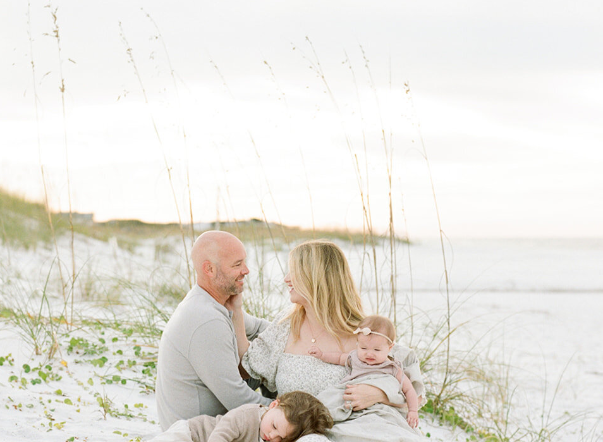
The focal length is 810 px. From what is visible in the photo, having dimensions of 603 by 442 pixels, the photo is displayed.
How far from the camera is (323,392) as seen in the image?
3955mm

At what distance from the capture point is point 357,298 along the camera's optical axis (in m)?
4.07

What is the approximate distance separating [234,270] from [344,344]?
67 centimetres

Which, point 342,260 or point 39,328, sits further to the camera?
point 39,328

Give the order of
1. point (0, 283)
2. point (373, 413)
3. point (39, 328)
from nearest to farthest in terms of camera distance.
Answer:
1. point (373, 413)
2. point (39, 328)
3. point (0, 283)

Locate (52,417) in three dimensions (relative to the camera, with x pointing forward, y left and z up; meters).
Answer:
(4.59, 1.44, -1.13)

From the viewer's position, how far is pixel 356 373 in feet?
13.0

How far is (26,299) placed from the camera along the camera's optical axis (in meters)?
6.84

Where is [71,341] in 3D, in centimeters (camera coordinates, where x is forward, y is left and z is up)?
(583, 167, -88)

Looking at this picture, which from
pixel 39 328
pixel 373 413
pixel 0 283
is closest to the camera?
pixel 373 413

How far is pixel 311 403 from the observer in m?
3.77

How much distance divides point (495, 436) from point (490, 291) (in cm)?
1085

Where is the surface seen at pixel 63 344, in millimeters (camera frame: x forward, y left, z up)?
(5912, 1758, -917)

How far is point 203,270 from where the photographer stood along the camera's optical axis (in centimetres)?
405

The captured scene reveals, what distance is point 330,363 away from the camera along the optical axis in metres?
4.05

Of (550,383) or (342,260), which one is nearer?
(342,260)

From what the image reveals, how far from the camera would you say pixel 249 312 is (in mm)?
5691

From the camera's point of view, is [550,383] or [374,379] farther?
[550,383]

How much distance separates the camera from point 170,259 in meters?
13.3

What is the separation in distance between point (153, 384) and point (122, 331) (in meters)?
0.89

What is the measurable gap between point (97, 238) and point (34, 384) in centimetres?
932

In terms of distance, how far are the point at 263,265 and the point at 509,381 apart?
2691 millimetres

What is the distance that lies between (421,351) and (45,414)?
8.91ft
